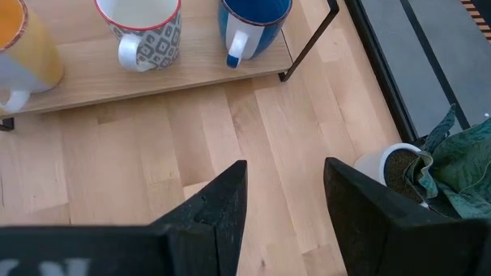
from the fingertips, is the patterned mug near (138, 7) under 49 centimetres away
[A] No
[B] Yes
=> B
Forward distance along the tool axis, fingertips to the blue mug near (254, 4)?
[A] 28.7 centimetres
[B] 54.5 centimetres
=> A
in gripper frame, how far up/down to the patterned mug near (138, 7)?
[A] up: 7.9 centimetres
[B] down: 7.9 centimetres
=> A
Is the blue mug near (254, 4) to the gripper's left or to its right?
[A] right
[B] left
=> B
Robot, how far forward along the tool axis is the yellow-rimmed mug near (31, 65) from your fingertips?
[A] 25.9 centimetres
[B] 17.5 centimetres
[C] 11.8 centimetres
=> B
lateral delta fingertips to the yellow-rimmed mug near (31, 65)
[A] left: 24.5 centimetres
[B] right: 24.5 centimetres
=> A
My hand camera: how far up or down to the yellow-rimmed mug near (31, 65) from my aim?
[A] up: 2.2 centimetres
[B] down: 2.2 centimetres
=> A
